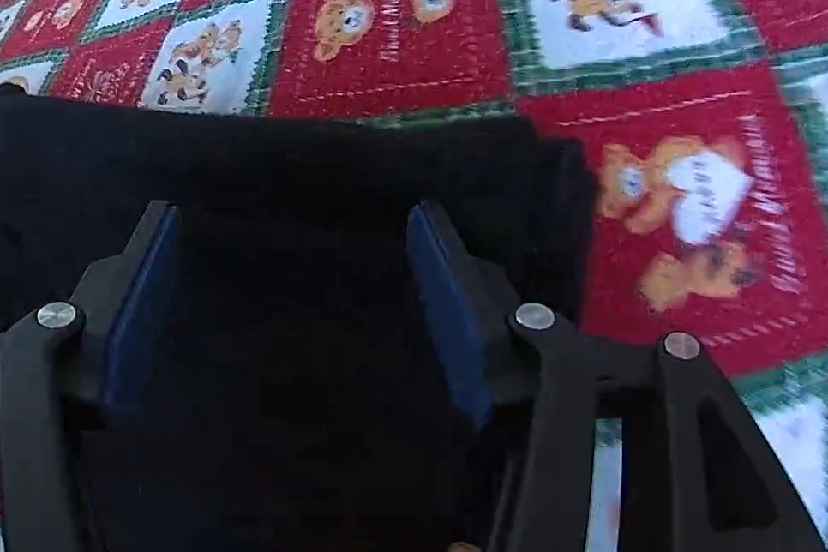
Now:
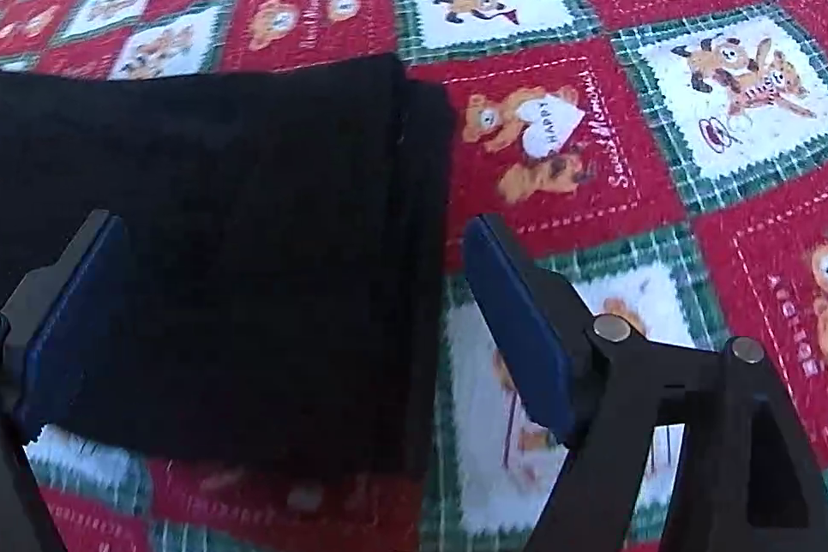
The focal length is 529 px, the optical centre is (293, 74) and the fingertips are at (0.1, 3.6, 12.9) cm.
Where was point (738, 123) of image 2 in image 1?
out of view
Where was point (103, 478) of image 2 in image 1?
out of view
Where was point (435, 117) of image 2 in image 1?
[574, 195]
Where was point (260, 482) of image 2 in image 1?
out of view
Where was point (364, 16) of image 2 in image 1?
[461, 17]
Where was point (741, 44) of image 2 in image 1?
out of view
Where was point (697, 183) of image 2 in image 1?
out of view
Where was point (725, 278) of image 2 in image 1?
out of view
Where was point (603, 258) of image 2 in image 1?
[756, 390]
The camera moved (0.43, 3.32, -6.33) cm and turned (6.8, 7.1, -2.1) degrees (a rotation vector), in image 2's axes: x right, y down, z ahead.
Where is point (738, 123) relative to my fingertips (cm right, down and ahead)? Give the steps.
Match in image 1: out of view, so can't triangulate
Depth by eye ≈ 14.2 cm
Right of the camera ≈ 16.4 cm
Down from the camera ≈ 1.8 cm
From the fingertips = (right, down, depth) − fingertips = (16.4, 1.8, 14.2) − (0.1, 3.6, 12.9) = (16.3, -1.8, 1.3) cm
If I closed now, would that point be between the fingertips? no
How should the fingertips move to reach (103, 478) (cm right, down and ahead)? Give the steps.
Match in image 1: out of view, so can't triangulate
Depth by eye ≈ 14.4 cm
Right of the camera ≈ -7.1 cm
Down from the camera ≈ 15.0 cm
From the fingertips = (right, down, depth) − fingertips = (-7.1, 15.0, 14.4) − (0.1, 3.6, 12.9) = (-7.2, 11.4, 1.5) cm
If I closed now, would that point be between the fingertips? no
